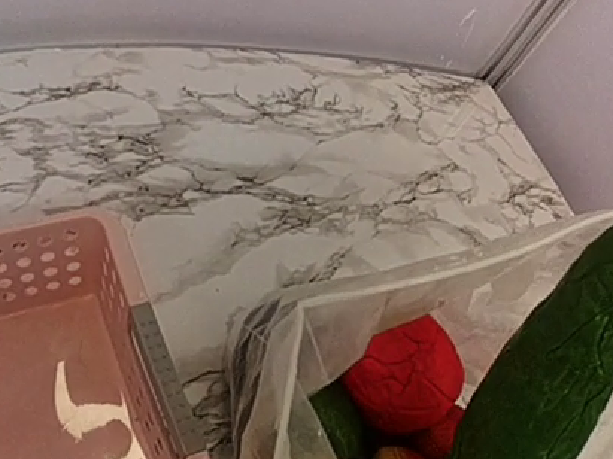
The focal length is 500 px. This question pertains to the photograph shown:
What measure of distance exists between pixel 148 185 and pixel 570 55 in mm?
584

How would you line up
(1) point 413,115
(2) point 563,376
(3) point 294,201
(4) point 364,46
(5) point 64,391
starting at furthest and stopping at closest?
(4) point 364,46 → (1) point 413,115 → (3) point 294,201 → (5) point 64,391 → (2) point 563,376

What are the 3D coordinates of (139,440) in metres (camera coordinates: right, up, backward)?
(-0.104, -0.125, -0.275)

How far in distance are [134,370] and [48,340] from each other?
79 mm

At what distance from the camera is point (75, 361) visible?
28.9 centimetres

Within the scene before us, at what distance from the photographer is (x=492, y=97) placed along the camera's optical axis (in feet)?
2.262

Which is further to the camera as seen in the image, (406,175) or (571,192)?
(571,192)

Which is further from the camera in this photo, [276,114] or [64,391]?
[276,114]

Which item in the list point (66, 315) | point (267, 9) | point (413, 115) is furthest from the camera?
point (413, 115)

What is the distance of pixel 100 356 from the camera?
297mm

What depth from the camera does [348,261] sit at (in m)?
0.413

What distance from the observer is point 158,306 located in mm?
334

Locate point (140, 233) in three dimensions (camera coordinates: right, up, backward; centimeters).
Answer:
(-12.3, -0.1, -36.3)

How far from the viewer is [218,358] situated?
0.326 m

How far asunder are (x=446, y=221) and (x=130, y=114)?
31.7cm

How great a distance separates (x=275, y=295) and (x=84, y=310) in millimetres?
138

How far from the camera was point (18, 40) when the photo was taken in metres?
0.445

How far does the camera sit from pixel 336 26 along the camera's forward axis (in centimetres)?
58.6

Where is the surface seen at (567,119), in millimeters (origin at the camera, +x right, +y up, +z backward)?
(363, 164, -636)

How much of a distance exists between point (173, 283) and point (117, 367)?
0.075 meters

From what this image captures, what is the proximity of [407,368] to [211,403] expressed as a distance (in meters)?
0.148

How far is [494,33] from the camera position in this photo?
66.9 cm

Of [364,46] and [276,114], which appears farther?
[364,46]
